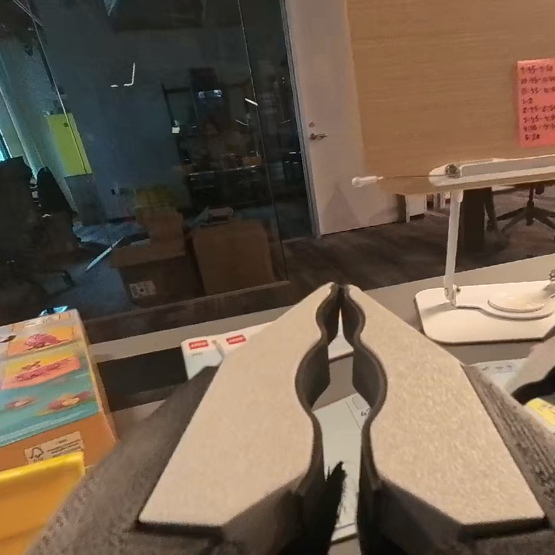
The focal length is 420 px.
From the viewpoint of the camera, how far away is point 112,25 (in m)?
5.066

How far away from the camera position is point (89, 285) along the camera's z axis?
3.726m

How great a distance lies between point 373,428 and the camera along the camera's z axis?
0.246 ft

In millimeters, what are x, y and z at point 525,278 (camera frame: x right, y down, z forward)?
(351, 3, 544)

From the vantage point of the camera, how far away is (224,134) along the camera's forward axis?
4685 mm

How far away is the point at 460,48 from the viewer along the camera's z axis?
1.317 feet

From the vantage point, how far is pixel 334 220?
4.202m

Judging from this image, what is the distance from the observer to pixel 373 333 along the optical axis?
0.342 feet

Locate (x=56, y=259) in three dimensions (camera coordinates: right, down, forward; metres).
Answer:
(-1.954, -0.100, 4.327)

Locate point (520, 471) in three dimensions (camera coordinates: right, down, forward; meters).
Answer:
(0.042, 0.033, 0.062)

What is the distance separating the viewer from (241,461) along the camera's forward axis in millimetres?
72

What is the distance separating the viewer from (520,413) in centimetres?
7.4

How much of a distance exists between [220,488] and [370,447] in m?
0.027
